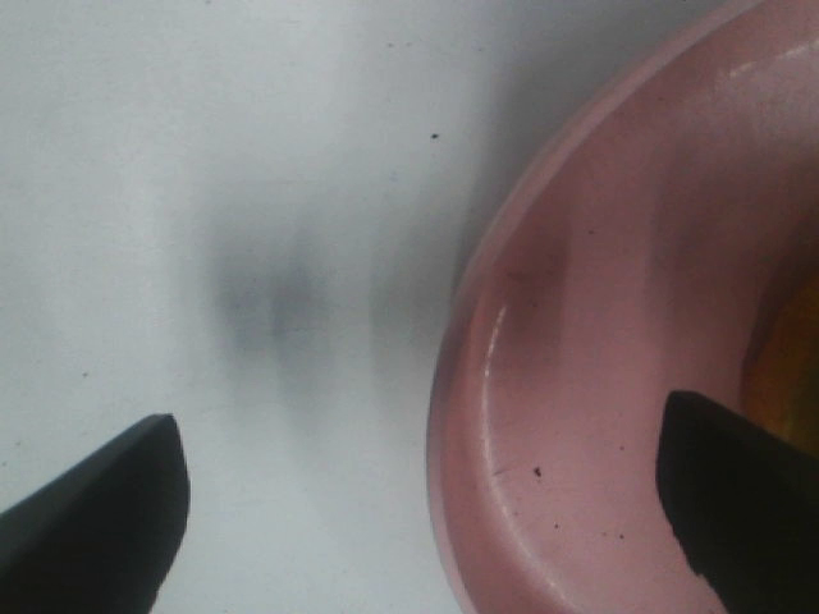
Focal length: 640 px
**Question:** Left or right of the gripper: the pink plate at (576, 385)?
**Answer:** Right.

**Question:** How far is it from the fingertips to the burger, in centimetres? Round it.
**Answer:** Roughly 10 centimeters.

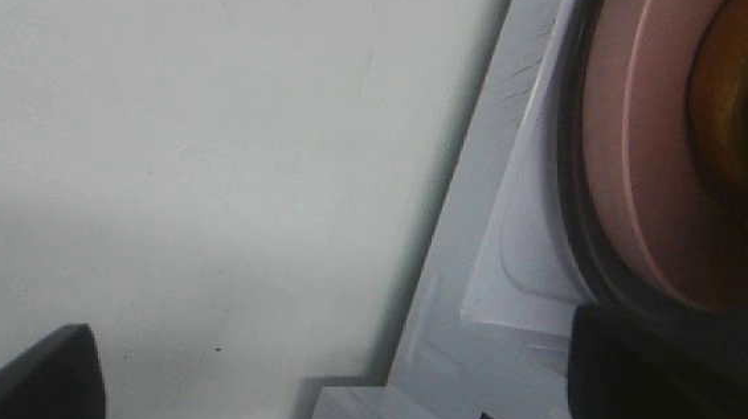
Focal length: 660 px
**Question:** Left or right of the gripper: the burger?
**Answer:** Right.

